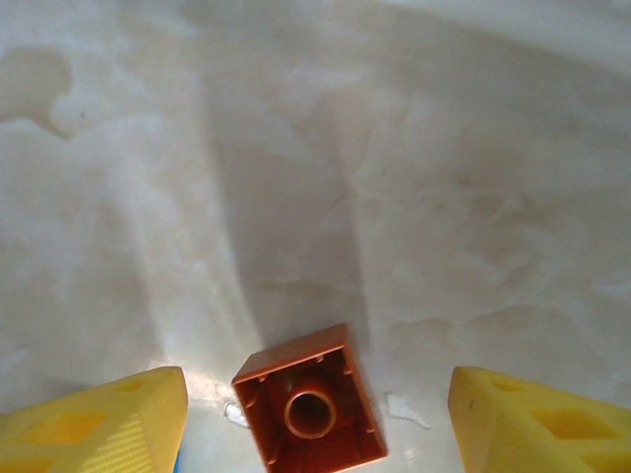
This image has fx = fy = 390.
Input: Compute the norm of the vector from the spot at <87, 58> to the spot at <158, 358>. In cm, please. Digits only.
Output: 9.9
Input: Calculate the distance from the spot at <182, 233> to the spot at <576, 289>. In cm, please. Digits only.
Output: 12.1
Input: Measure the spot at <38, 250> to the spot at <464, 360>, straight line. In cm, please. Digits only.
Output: 14.2
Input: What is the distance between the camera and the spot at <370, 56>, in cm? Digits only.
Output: 11.5
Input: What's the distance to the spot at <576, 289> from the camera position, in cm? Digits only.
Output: 11.4
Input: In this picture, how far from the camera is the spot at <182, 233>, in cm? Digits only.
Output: 12.3
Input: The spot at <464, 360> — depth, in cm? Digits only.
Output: 11.8
